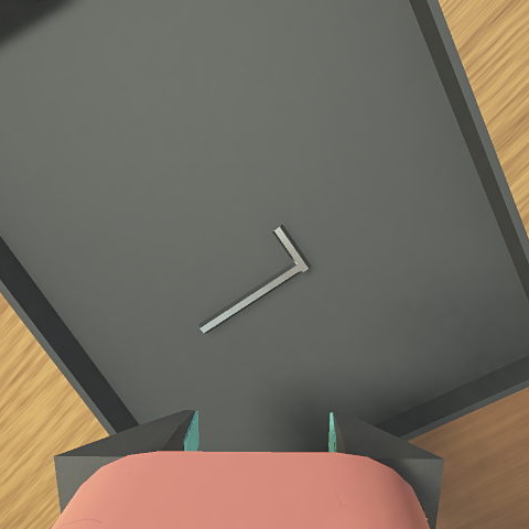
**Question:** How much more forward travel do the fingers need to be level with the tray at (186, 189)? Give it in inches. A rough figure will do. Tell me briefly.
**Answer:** About 4 inches.

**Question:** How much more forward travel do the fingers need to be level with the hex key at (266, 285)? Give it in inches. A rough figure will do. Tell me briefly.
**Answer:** About 3 inches.

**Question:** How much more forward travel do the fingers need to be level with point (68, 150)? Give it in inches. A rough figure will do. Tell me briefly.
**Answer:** About 4 inches.

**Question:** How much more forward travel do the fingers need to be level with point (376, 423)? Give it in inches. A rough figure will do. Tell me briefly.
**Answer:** About 4 inches.

